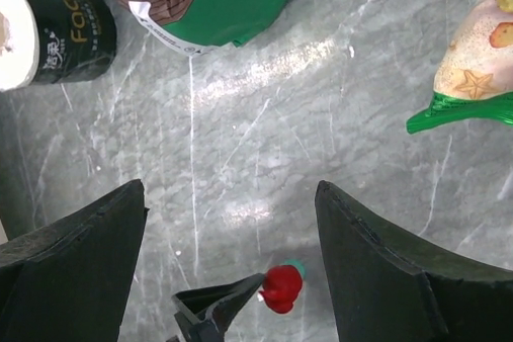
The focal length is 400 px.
The gripper must shift which way to line up with the green chip bag located at <504, 32>, left or right? -> right
Report the distance the green chip bag located at <504, 32> lies ahead of the fingertips along the gripper's heading. No need to be exact. -> 0.09 m
